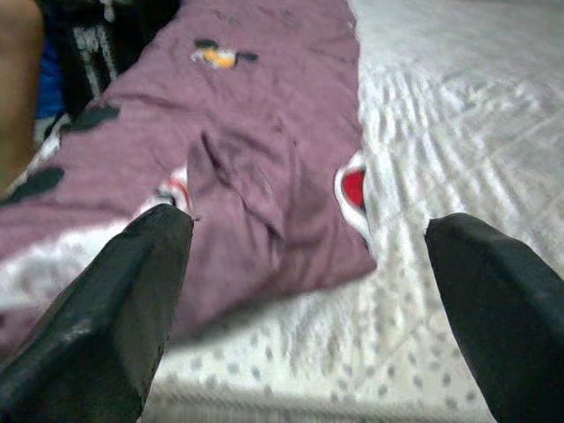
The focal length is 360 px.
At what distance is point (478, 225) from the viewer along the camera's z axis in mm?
86

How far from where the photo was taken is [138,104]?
536 mm

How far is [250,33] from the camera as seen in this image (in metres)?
0.80

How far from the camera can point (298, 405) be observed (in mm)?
255

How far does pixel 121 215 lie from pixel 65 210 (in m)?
0.06

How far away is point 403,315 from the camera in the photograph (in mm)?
312

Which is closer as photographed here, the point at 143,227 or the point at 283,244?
the point at 143,227

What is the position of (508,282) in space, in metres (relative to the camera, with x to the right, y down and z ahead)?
(0.042, 0.014, 0.066)

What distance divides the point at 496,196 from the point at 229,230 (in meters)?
0.35

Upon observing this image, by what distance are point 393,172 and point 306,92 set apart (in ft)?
0.64

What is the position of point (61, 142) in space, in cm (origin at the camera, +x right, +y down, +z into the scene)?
(-29.0, -8.6, 47.1)

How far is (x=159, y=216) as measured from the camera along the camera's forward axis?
0.09m

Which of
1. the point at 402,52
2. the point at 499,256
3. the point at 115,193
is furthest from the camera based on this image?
the point at 402,52

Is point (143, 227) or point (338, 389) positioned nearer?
point (143, 227)

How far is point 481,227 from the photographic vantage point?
84mm

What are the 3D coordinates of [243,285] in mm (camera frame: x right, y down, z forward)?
(-28, 58, 267)

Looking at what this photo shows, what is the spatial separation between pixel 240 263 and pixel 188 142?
0.829ft

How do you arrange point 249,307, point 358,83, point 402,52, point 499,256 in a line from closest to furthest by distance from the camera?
point 499,256
point 249,307
point 358,83
point 402,52

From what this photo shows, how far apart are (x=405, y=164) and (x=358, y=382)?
12.09 inches

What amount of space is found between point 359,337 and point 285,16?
0.83 m

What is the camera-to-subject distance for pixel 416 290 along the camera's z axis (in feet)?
1.09

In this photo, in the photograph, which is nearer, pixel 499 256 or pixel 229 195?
pixel 499 256

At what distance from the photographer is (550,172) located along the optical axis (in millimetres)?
484
